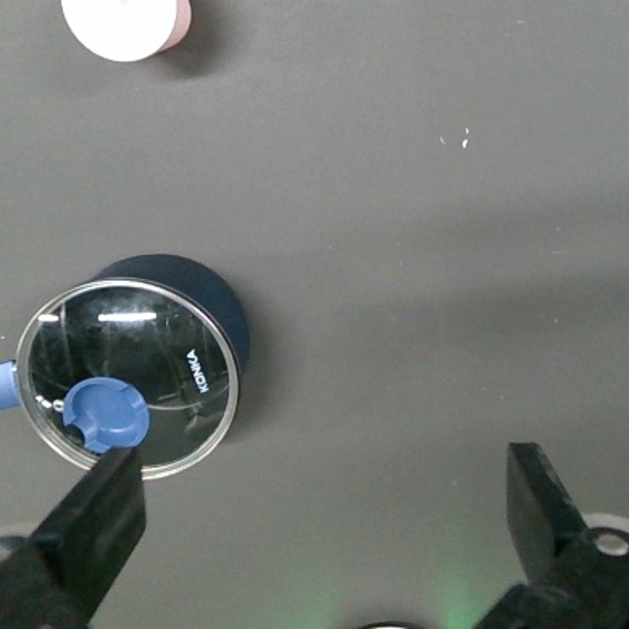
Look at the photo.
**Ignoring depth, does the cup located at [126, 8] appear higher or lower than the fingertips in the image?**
higher

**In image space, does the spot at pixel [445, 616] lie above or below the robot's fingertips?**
below

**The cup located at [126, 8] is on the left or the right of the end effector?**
left

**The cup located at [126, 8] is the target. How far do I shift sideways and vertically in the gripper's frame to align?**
left: 0.166 meters, up: 0.212 meters

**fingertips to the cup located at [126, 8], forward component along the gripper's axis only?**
0.312 meters

